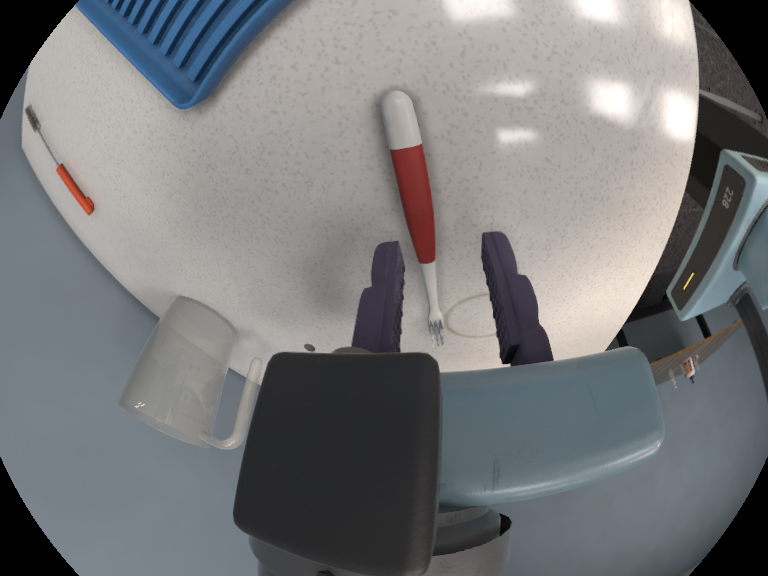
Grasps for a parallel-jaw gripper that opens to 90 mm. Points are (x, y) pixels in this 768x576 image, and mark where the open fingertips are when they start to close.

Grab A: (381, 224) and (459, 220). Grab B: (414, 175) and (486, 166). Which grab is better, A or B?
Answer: A

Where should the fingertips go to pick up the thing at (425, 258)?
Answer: [[395, 251], [454, 246]]

